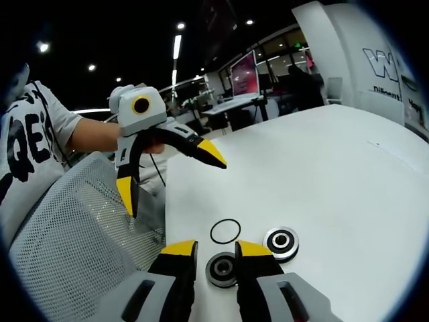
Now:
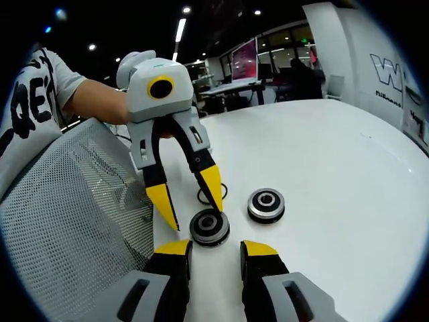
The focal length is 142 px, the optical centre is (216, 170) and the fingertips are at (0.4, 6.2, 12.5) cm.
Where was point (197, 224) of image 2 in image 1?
[213, 268]
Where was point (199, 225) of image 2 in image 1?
[215, 269]
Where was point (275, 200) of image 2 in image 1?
[290, 240]
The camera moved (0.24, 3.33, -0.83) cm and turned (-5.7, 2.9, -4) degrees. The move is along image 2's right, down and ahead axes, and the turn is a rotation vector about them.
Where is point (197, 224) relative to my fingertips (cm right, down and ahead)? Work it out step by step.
Match in image 1: (213, 268)
Lens distortion: too large to triangulate
Depth ≈ 14.1 cm
Right of the camera ≈ -2.0 cm
Down from the camera ≈ 5.7 cm
Offset = (right, down, depth) - fingertips = (-2.0, 5.7, 14.1) - (0.4, 6.2, 12.5) = (-2.4, -0.5, 1.6) cm
Between the fingers? no
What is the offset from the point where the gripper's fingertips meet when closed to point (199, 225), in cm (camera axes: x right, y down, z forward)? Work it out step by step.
Match in image 1: (215, 269)
Lens distortion: too large to triangulate
Depth ≈ 13.9 cm
Right of the camera ≈ -1.8 cm
Down from the camera ≈ 5.7 cm
Offset = (right, down, depth) - fingertips = (-1.8, 5.7, 13.9) - (0.4, 6.2, 12.5) = (-2.2, -0.5, 1.4) cm
Between the fingers? maybe
